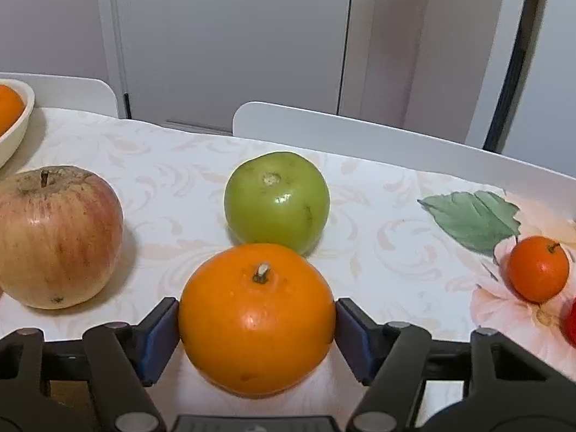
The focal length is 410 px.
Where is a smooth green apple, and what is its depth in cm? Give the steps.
Pixel: (276, 201)
Opposite edges: (224, 189), (329, 210)
Apparent span = √((329 - 224)² + (210 - 189)²) = 107 px
Actual span ≈ 5.2 cm
Distance = focal length × actual span / apparent span = 410 × 5.2 / 107 = 19.9 cm
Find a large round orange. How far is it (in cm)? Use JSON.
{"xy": [256, 319], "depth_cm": 11.9}
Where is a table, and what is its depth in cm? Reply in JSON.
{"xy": [358, 224], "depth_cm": 23.4}
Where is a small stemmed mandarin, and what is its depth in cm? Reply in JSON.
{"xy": [538, 269], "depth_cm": 17.7}
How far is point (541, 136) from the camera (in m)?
0.274
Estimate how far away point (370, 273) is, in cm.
20.6
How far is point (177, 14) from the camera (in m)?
1.129
